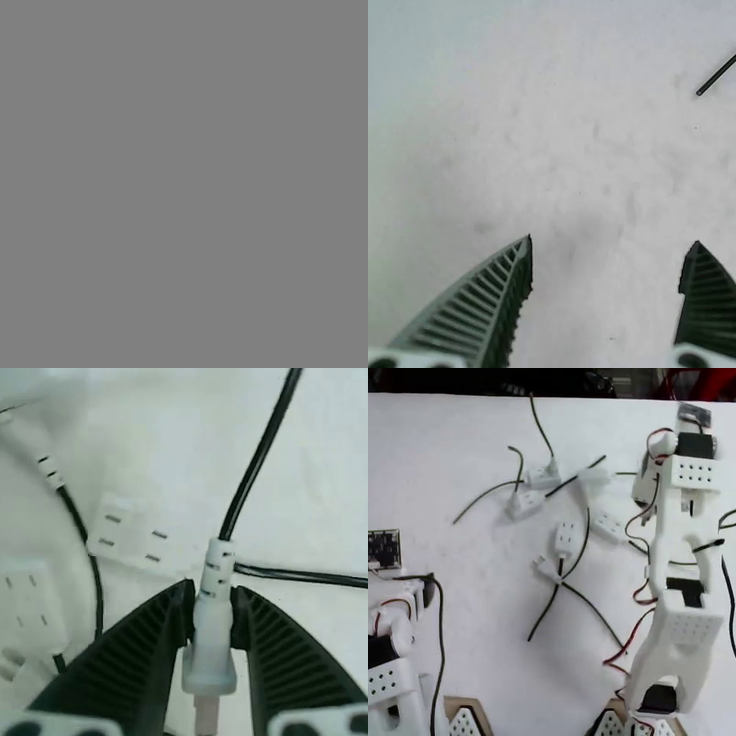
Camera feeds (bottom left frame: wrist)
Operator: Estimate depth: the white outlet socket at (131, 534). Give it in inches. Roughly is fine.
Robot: 8in
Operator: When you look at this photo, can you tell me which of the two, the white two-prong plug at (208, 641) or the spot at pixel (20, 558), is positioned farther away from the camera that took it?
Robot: the spot at pixel (20, 558)
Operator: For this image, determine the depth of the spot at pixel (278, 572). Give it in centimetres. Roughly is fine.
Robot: 21cm
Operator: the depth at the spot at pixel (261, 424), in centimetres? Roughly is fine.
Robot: 19cm
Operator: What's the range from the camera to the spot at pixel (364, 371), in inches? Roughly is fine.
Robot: 7in
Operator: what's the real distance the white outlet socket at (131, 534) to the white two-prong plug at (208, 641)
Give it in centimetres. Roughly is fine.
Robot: 10cm
